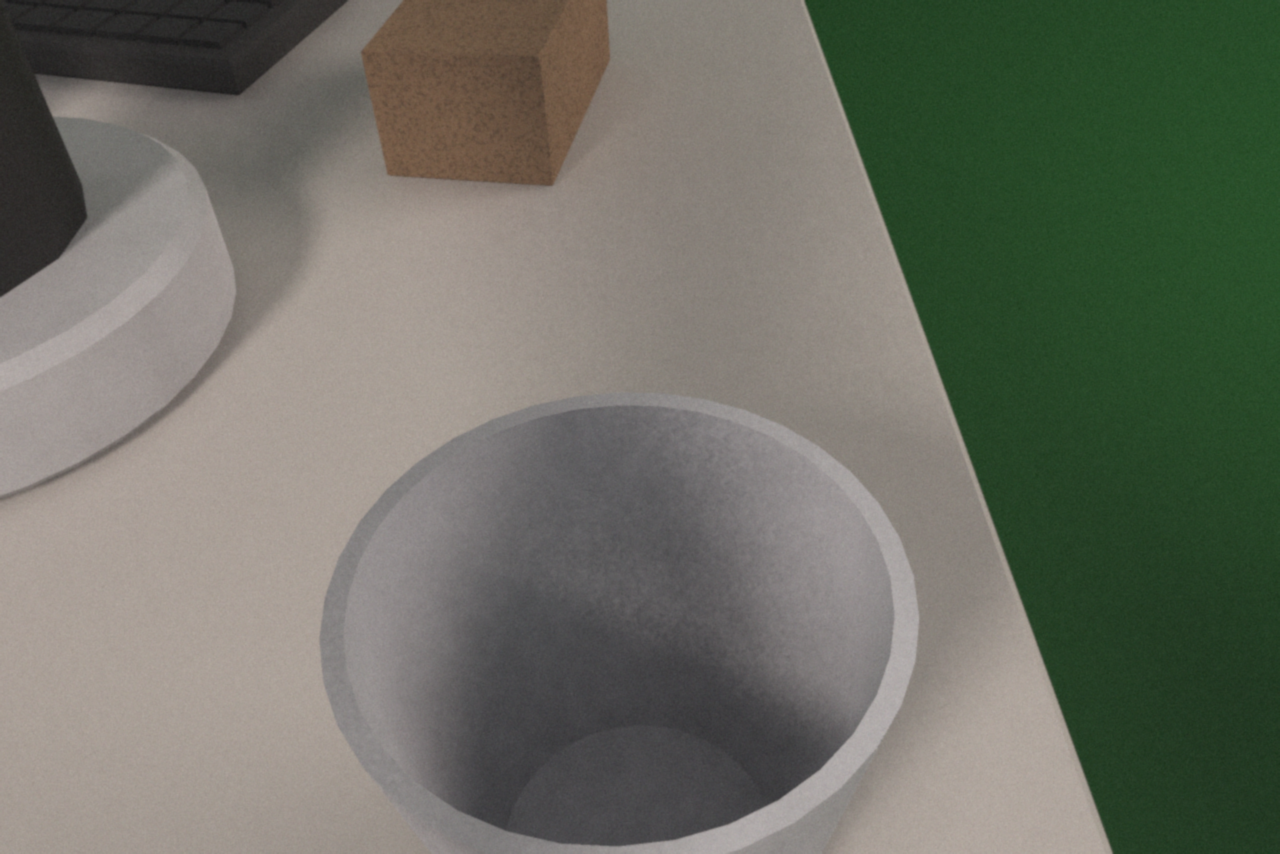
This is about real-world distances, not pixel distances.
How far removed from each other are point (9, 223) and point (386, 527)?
16.9 cm

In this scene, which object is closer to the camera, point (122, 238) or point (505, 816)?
point (505, 816)

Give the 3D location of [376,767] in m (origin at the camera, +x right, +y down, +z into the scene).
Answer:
(-0.030, 0.039, 0.127)

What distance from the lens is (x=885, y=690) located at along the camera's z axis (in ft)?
0.432

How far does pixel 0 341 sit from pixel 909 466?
0.212 meters

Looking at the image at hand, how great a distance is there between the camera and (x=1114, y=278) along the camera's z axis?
4.441 feet

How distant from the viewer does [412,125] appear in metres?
0.355

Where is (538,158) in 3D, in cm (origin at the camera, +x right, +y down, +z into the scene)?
(-3.2, -8.6, 35.5)

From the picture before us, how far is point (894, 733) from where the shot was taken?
0.212 metres

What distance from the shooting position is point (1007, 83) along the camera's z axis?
5.687ft

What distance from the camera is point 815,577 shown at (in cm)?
16.7

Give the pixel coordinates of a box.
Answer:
(485,86)

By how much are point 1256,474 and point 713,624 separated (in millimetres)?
1096

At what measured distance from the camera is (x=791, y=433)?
0.540 feet

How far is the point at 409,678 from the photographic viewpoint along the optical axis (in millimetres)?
162

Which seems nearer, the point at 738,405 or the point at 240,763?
the point at 240,763

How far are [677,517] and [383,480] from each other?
109 mm

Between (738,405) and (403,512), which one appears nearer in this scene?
(403,512)
